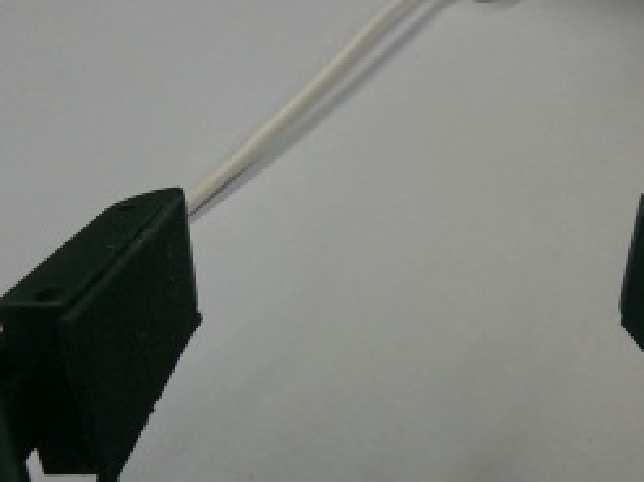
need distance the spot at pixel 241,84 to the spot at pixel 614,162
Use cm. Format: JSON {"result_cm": 18.9}
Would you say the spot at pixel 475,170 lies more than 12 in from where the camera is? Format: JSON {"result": false}
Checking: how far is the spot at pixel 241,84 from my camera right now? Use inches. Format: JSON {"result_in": 12.0}
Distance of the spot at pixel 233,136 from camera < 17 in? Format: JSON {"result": true}
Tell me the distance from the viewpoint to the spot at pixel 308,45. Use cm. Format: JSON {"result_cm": 33.0}
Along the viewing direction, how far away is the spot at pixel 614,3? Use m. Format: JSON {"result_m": 0.352}
